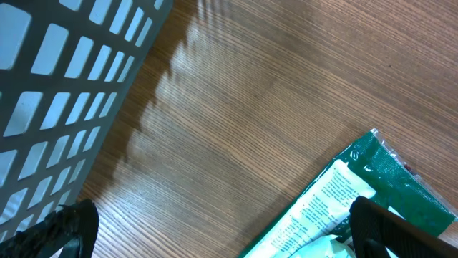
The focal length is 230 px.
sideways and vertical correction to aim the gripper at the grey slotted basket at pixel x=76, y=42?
3.6 inches to the left and 2.3 inches up
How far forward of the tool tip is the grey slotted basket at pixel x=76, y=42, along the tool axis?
3.1 inches
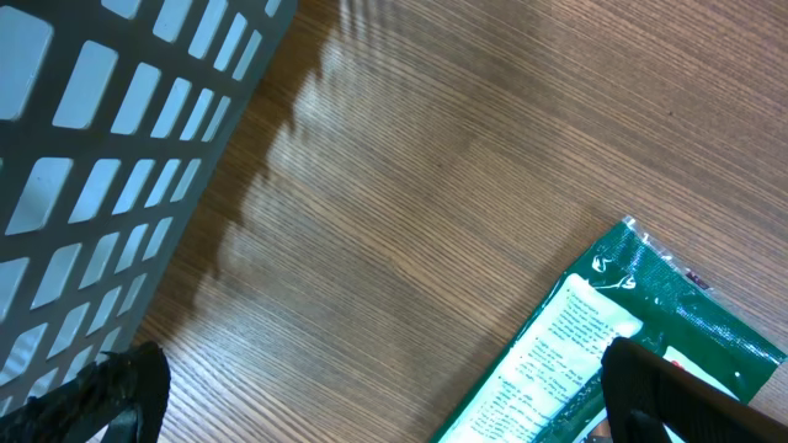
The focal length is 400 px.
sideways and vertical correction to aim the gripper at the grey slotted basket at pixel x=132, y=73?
3.6 inches to the left and 2.3 inches up
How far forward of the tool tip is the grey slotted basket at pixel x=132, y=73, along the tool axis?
3.1 inches
